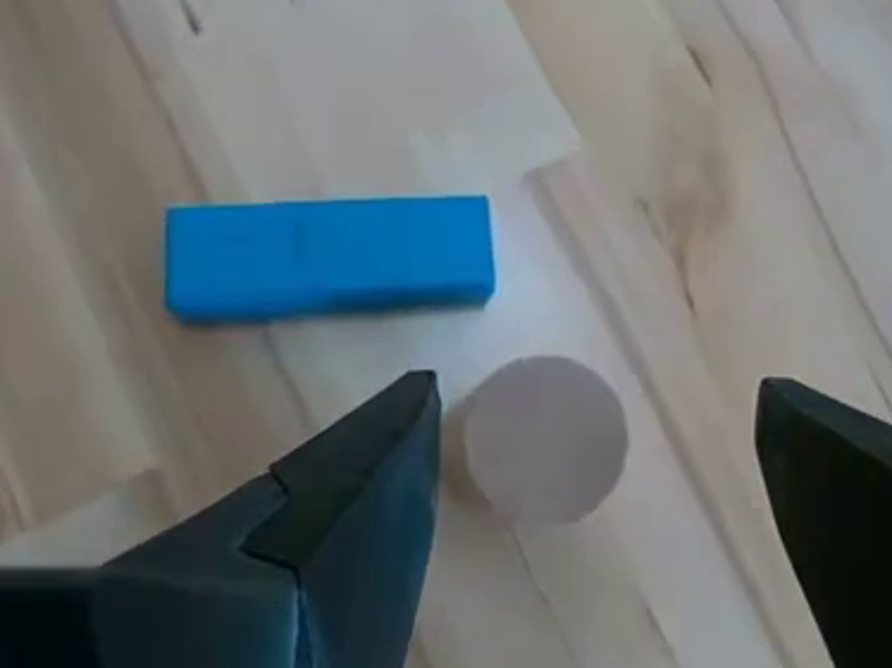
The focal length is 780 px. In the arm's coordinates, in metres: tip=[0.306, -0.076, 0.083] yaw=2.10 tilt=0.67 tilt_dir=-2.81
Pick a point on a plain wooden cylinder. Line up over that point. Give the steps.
Plain wooden cylinder: pixel (540, 423)
Spot straight below the gripper: (562, 428)
Offset right in the picture ≈ -0.004 m
Offset up in the picture ≈ 0.001 m
Picture right, in the arm's axes = (cos(yaw), sin(yaw)) = (cos(2.10), sin(2.10)) = (-0.505, 0.863)
Picture up, in the arm's axes = (-sin(yaw), cos(yaw)) = (-0.863, -0.505)
Move = offset right * picture right + offset up * picture up = -0.004 * (-0.505, 0.863) + 0.001 * (-0.863, -0.505) = (0.001, -0.004) m
New position = tip + move = (0.306, -0.076) + (0.001, -0.004) = (0.307, -0.080) m
Distance to move = sqrt(0.001^2 + (-0.004)^2) = 0.004 m
Lined up to begin with (within 0.02 m)? 0.004 < 0.02, so yes
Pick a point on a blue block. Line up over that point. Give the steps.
Blue block: pixel (292, 258)
Spot straight below the gripper: (562, 428)
Offset right in the picture ≈ -0.056 m
Offset up in the picture ≈ 0.042 m
Picture right, in the arm's axes = (cos(yaw), sin(yaw)) = (cos(2.10), sin(2.10)) = (-0.505, 0.863)
Picture up, in the arm's axes = (-sin(yaw), cos(yaw)) = (-0.863, -0.505)
Move = offset right * picture right + offset up * picture up = -0.056 * (-0.505, 0.863) + 0.042 * (-0.863, -0.505) = (-0.008, -0.070) m
New position = tip + move = (0.306, -0.076) + (-0.008, -0.070) = (0.298, -0.146) m
Distance to move = sqrt((-0.008)^2 + (-0.070)^2) = 0.070 m
Lined up to begin with (within 0.02 m)? 0.070 >= 0.02, so no
